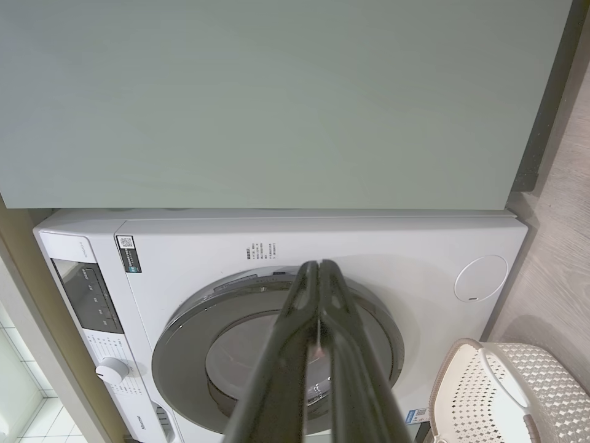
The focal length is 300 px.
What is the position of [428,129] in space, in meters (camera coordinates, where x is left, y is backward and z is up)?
(-0.208, -0.464, 0.142)

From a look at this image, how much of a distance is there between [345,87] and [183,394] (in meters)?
0.651

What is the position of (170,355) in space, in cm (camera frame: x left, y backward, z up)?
(22.9, -55.3, -24.9)

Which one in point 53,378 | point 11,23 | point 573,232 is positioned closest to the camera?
point 11,23

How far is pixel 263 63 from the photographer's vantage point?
41.9 centimetres

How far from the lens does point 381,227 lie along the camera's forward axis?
517mm

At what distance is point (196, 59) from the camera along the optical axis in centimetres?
41.2

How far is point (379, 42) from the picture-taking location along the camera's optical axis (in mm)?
416

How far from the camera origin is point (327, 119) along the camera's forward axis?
450mm

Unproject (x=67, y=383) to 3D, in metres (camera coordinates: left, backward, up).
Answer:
(0.448, -0.586, -0.318)

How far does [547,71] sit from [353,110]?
0.313 meters

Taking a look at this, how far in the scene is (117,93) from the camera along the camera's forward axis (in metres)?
0.418

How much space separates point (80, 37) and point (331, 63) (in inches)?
12.29

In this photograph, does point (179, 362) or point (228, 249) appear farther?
point (179, 362)

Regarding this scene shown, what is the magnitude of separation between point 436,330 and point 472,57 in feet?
1.711

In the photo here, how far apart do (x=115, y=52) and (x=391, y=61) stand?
35.8cm

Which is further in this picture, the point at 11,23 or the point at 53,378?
the point at 53,378

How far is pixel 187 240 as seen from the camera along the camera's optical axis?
0.495 m

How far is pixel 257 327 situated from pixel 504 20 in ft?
2.089

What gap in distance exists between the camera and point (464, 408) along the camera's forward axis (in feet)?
2.057

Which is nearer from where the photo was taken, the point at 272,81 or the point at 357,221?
the point at 272,81

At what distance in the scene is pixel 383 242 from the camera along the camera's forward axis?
0.522 metres

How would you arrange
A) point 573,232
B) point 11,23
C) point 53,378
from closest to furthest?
point 11,23, point 573,232, point 53,378
